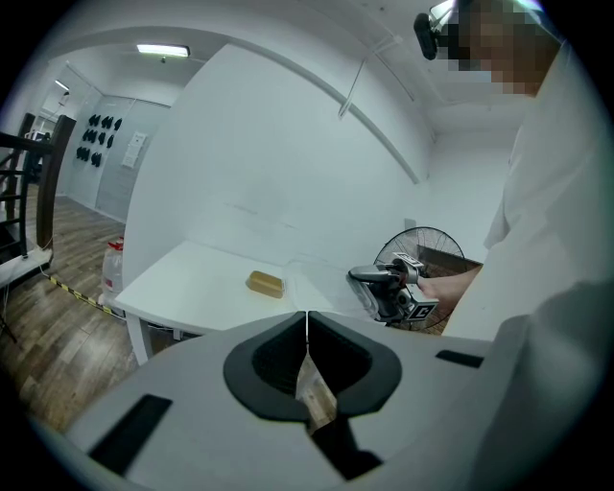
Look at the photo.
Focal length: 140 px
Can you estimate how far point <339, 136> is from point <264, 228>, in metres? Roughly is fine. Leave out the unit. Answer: 0.88
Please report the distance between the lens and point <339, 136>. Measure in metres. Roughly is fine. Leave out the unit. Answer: 0.93
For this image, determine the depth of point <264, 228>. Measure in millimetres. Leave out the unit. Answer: 887
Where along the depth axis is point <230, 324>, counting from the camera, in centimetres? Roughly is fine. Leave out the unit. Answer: 35
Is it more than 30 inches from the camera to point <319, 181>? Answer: yes
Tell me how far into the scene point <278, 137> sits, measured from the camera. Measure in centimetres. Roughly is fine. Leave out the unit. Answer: 78
